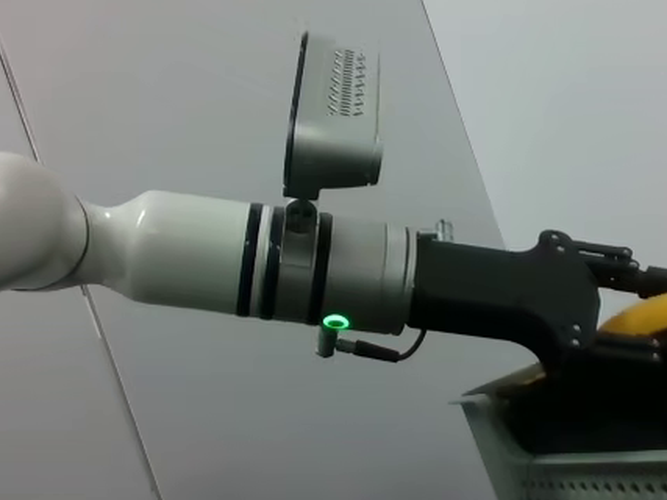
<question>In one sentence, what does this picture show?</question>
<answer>A white robot arm with a black gripper and a mounted camera-like device reaches across the view in front of a pale grey background.</answer>
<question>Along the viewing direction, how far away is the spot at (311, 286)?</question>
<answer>The spot at (311, 286) sits about 449 mm away.</answer>
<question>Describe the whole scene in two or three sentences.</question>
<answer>A glossy white robot arm comes in from the left and ends in a black gripper on the right, with a grey device mounted above it and a glowing green ring on its lower side. Something yellow is partly visible by the gripper, above a grey container with small holes at the lower right. The background is made of plain, pale grey surfaces with a few dark seams.</answer>
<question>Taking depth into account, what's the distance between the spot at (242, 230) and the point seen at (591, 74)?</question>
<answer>432 mm or so.</answer>
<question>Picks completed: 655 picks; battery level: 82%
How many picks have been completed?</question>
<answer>655 picks</answer>
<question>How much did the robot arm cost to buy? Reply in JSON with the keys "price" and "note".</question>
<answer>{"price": null, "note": "The photo can't show what the robot arm cost."}</answer>
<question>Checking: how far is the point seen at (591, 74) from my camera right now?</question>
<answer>About 774 mm.</answer>
